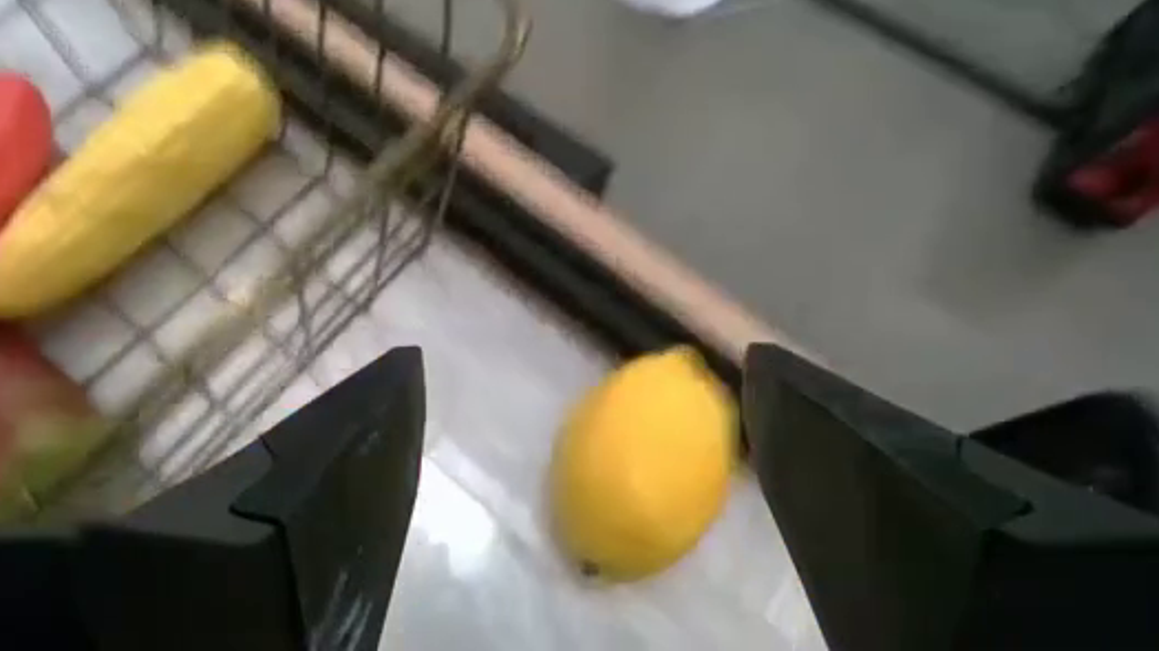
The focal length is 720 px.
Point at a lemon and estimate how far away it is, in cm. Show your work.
Pixel: (643, 464)
Endpoints: (578, 401), (708, 530)
Apparent size = sqrt((708 - 578)^2 + (530 - 401)^2) = 183 px
True size: about 5.4 cm
Distance = focal length * true size / apparent size = 720 * 5.4 / 183 = 21.2 cm
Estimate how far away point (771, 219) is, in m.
1.307
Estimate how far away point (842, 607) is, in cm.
8.0
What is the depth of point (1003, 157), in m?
1.410
